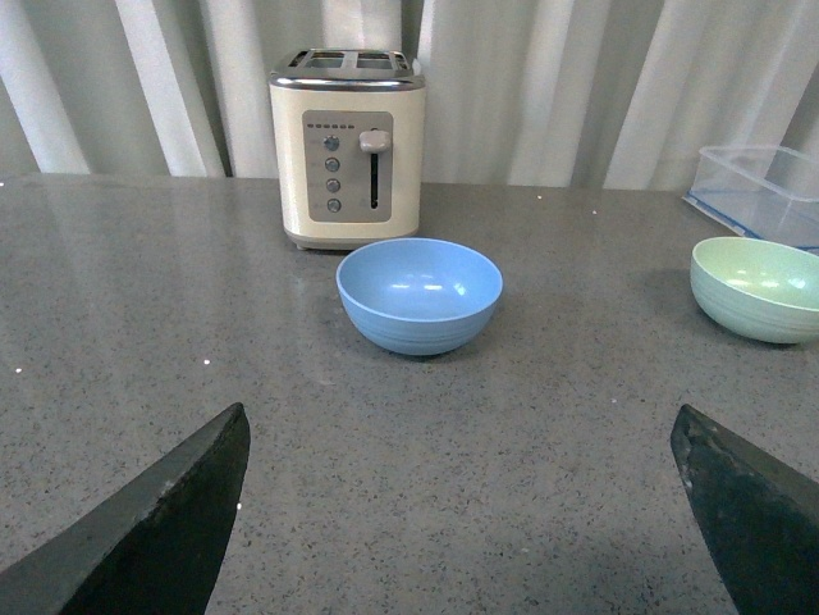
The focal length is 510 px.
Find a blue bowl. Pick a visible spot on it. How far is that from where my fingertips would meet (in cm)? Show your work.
Where the fingertips would meet: pixel (454, 422), depth ≈ 10.2 cm
Blue bowl: pixel (421, 295), depth ≈ 47.8 cm
Forward = object depth − fingertip depth = 47.8 − 10.2 = 37.6 cm
Right of the fingertips ≈ 0.3 cm
Down from the fingertips ≈ -4.0 cm
Straight-line distance = √(forward² + right² + down²) = √(37.6² + 0.3² + (-4.0)²) = 37.8 cm
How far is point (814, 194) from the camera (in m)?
0.71
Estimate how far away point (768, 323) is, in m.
0.42
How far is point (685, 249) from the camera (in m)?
0.61
